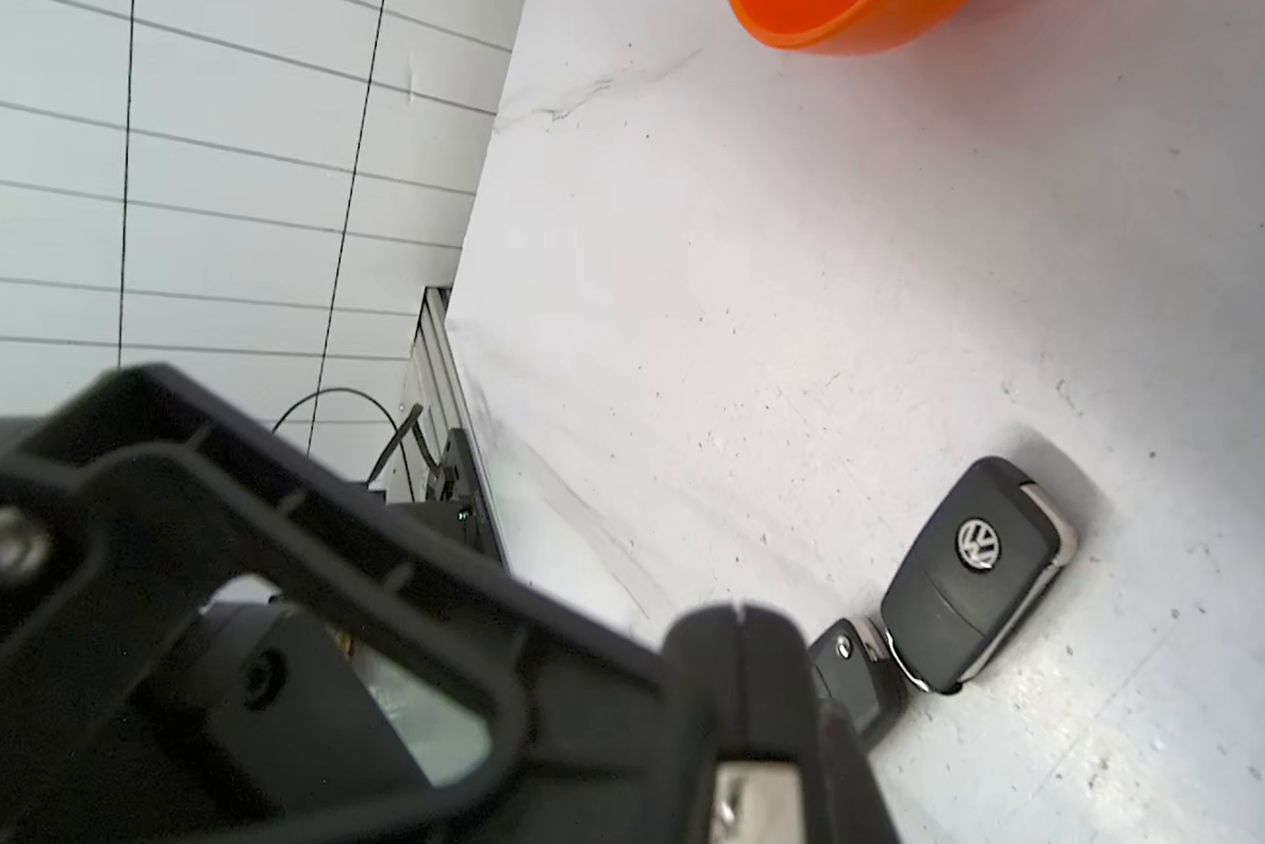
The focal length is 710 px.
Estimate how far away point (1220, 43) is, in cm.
17.3
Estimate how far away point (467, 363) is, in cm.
64.7
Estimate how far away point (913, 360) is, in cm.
24.0
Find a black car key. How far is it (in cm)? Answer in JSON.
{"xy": [993, 550], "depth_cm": 19.2}
